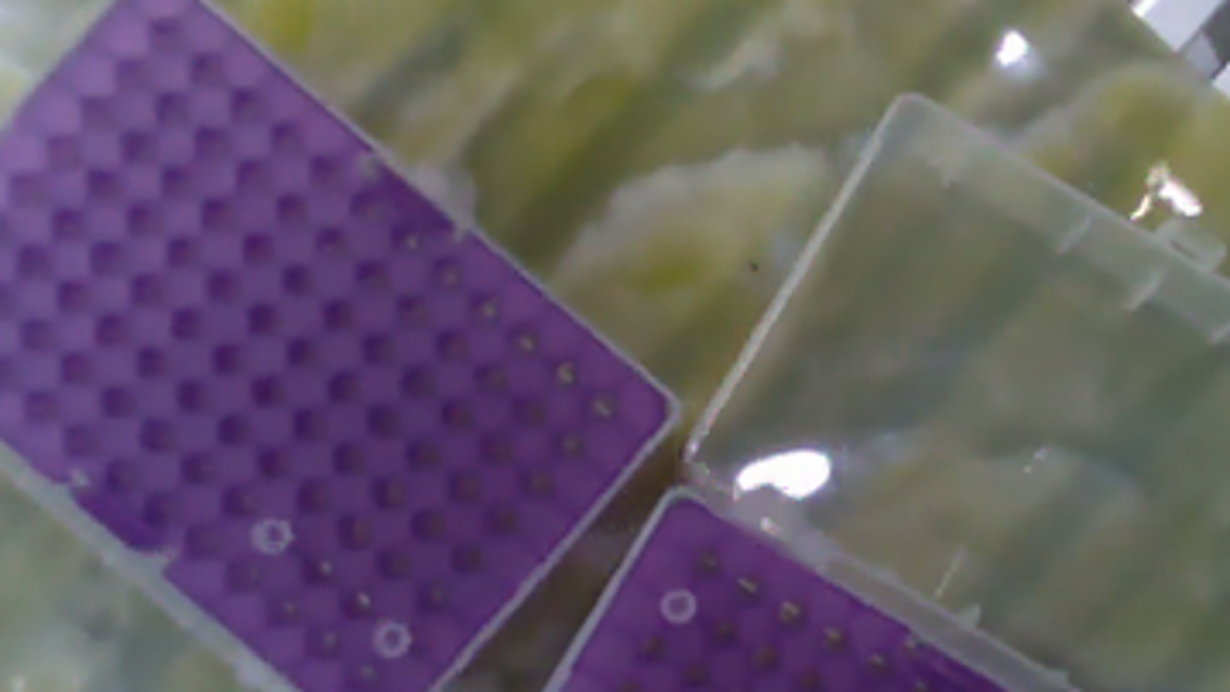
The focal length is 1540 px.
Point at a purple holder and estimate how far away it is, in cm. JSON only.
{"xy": [186, 296], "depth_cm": 26.9}
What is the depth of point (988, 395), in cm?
31.7
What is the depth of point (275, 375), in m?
0.27
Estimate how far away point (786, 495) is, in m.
0.32
